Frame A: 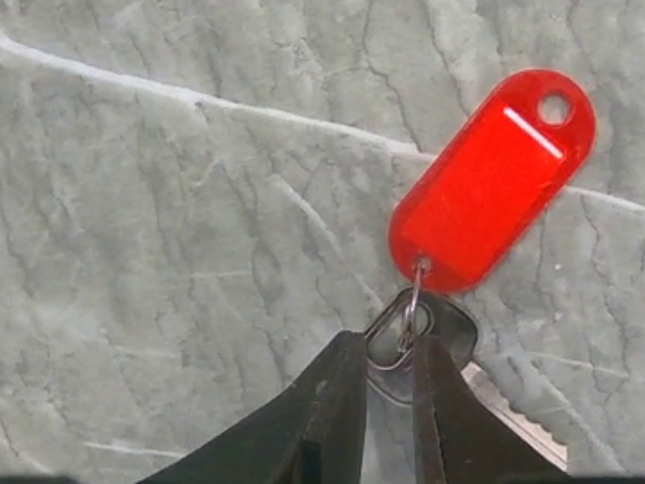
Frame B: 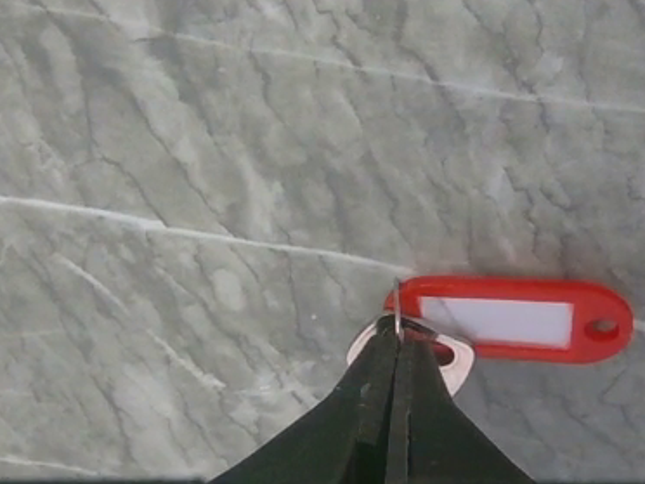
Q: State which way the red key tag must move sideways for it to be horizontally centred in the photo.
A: Left.
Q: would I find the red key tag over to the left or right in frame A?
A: Right.
